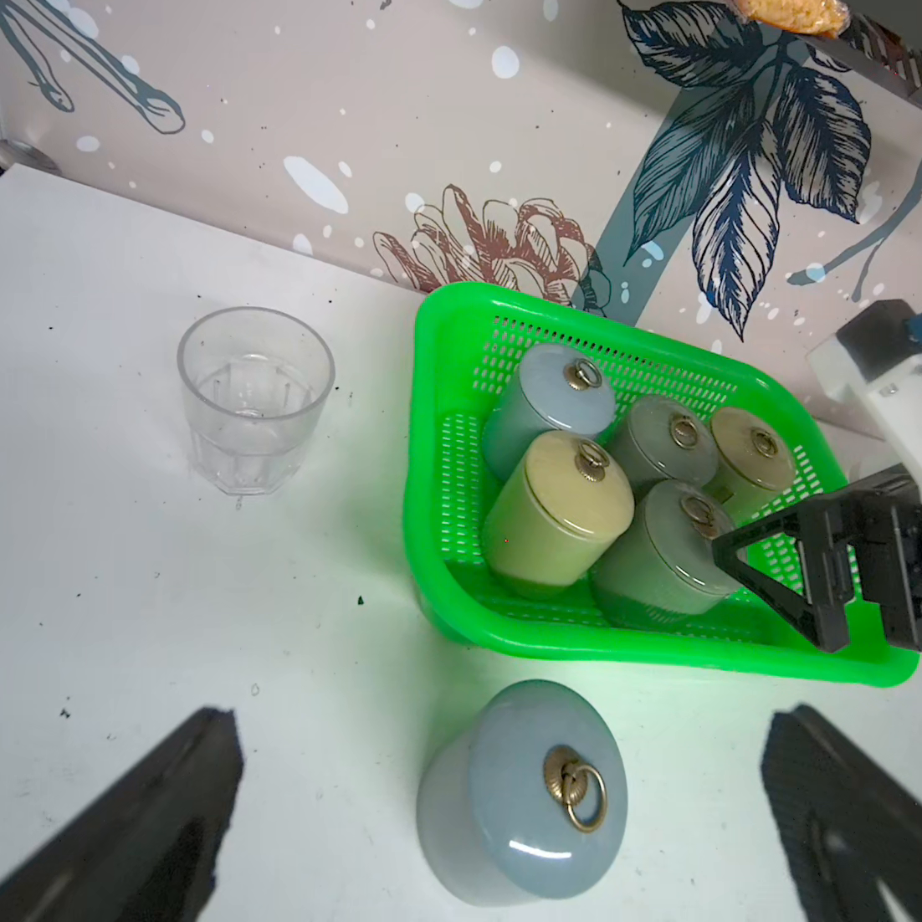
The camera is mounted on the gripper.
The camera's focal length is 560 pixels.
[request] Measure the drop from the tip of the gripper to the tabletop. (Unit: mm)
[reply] 248
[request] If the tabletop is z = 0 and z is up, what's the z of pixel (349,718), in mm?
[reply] 0
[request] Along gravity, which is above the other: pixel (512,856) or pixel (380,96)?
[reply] pixel (380,96)
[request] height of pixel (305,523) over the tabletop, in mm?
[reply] 0
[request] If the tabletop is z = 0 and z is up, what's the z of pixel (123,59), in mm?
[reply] 92
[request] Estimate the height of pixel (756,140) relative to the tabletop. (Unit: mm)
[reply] 223
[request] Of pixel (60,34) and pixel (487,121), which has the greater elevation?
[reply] pixel (487,121)
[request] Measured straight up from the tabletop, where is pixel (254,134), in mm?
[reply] 73
